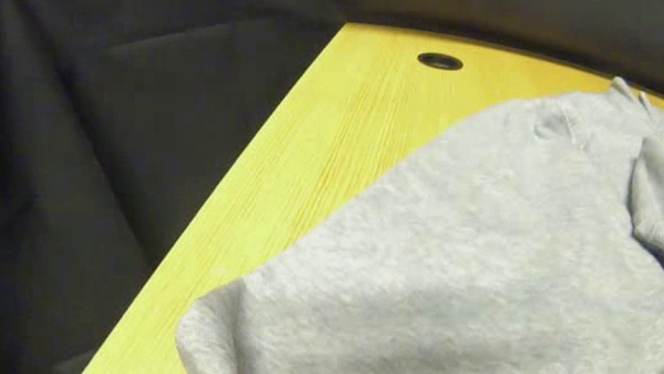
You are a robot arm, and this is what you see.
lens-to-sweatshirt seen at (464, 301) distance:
7.7 inches
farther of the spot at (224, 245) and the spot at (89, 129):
the spot at (89, 129)
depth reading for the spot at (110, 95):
22.0 inches
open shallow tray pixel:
can't see any open shallow tray
